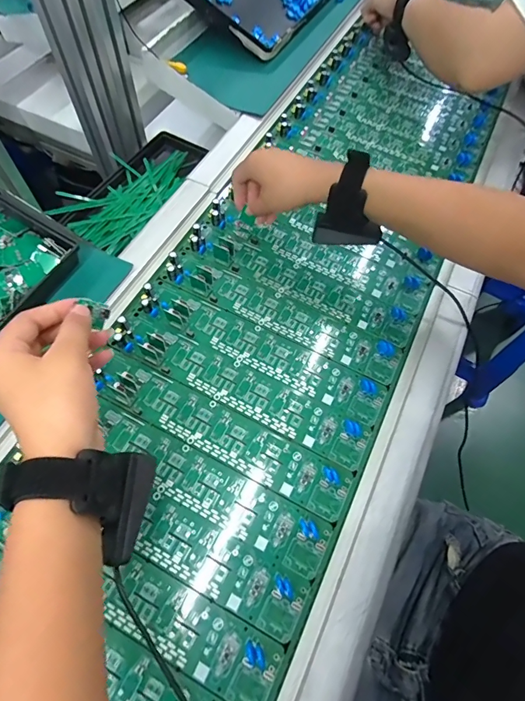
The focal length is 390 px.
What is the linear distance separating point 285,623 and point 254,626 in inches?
0.98

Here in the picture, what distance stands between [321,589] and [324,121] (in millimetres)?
632

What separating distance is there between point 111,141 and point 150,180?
155 millimetres

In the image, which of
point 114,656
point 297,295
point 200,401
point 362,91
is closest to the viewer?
point 114,656

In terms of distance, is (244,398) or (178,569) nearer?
(178,569)

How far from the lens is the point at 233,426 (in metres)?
0.384

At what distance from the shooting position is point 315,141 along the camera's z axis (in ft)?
1.931

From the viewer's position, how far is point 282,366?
1.358 feet

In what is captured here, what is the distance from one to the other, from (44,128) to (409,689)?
105.5 centimetres

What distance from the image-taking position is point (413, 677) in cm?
38.2

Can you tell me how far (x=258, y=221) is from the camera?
0.488 metres

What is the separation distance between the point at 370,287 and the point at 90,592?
0.399 metres

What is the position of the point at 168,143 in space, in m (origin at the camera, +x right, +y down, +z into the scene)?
(-0.170, -0.373, 0.706)

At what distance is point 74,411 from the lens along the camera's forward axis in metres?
0.233

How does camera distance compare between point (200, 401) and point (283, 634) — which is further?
point (200, 401)

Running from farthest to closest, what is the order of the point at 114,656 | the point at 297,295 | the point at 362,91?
the point at 362,91 → the point at 297,295 → the point at 114,656

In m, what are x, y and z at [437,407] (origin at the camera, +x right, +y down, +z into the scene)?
(0.177, 0.058, 0.397)

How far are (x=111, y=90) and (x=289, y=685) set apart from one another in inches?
30.27

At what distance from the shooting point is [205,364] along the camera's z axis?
0.412 m

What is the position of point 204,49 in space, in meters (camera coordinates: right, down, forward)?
(-0.097, -0.499, 0.652)

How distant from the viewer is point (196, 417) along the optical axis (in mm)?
386

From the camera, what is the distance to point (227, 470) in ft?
1.199

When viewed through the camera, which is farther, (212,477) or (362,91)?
(362,91)
